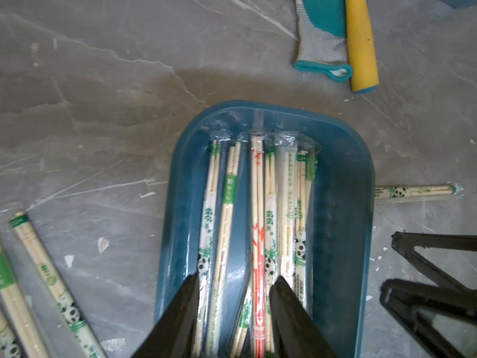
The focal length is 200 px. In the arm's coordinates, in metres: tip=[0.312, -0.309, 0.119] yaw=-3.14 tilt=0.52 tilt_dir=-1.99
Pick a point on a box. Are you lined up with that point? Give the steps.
Box: at (343, 216)
Where the gripper would land: (207, 230)
Gap right in the picture ≈ 0.122 m
Gap up in the picture ≈ 0.013 m
Picture right, in the arm's axes = (cos(yaw), sin(yaw)) = (cos(-3.14), sin(-3.14)) = (-1.000, -0.002)
Picture up, in the arm's axes = (-sin(yaw), cos(yaw)) = (0.002, -1.000)
Move = gap right × picture right + gap up × picture up = 0.122 × (-1.000, -0.002) + 0.013 × (0.002, -1.000) = (-0.122, -0.013) m
Goal = tip + move = (0.312, -0.309) + (-0.122, -0.013) = (0.190, -0.322) m
Distance to move = √((-0.122)² + (-0.013)²) = 0.123 m
Lined up (within 0.02 m)? 0.123 ≥ 0.02, so no
